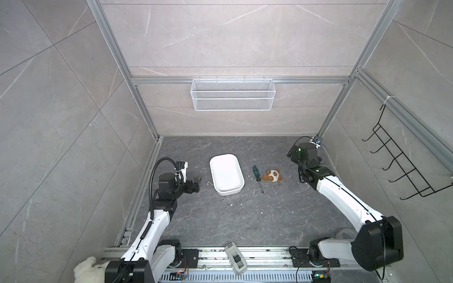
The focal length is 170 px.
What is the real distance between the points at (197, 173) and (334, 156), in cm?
88.4
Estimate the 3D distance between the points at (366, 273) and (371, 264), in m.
0.453
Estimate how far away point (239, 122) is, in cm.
116.8
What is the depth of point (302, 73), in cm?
92.2
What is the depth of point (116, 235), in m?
0.859
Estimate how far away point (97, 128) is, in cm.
72.9
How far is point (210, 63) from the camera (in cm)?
87.8
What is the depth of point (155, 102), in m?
1.055
